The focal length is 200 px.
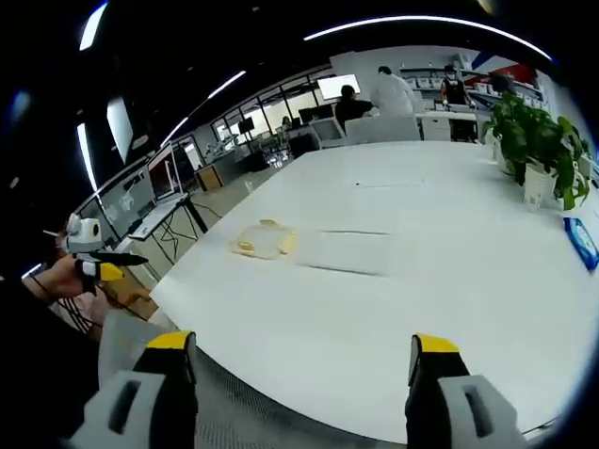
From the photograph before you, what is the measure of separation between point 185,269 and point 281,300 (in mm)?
379

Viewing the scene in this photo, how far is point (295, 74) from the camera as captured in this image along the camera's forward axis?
453.1 cm

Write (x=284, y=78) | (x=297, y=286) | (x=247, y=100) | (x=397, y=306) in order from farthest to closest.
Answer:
(x=247, y=100) > (x=284, y=78) > (x=297, y=286) > (x=397, y=306)

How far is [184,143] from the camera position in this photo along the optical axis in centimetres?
535.2

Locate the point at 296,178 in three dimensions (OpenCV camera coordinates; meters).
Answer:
(-0.015, -0.206, 0.868)

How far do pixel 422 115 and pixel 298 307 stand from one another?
113.69 inches

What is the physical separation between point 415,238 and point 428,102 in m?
4.920

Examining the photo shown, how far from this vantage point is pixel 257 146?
203.39 inches

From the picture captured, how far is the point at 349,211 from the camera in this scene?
1.601 ft

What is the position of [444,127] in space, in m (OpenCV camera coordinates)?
(1.911, -1.350, 1.891)

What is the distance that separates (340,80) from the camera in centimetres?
234.9

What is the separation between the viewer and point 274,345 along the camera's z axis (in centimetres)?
24.7

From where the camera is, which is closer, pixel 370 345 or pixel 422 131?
pixel 370 345

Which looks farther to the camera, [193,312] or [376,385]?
[193,312]

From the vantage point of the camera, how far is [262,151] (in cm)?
490.8

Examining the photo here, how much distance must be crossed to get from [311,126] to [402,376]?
2.340 metres

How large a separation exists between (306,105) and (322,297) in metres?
5.904

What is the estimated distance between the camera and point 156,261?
96.56 inches

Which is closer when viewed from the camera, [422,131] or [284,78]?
[422,131]

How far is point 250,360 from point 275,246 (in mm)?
265

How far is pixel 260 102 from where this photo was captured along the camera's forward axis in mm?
5185

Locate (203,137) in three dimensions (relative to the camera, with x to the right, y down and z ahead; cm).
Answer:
(-315.6, -294.6, 561.2)

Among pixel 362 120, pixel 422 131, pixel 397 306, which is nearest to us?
pixel 397 306
